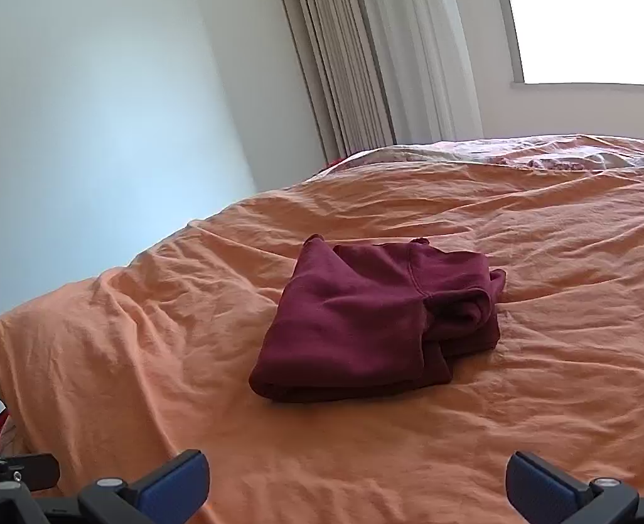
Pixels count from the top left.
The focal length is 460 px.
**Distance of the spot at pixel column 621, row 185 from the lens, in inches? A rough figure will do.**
roughly 28 in

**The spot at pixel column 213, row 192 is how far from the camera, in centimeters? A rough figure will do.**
roughly 243 cm

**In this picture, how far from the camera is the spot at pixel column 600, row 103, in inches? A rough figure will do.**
roughly 89 in

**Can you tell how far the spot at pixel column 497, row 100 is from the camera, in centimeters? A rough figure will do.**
roughly 260 cm

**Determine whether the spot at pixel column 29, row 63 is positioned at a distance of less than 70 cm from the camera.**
nope

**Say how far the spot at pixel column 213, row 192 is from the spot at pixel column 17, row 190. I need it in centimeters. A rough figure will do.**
roughly 109 cm

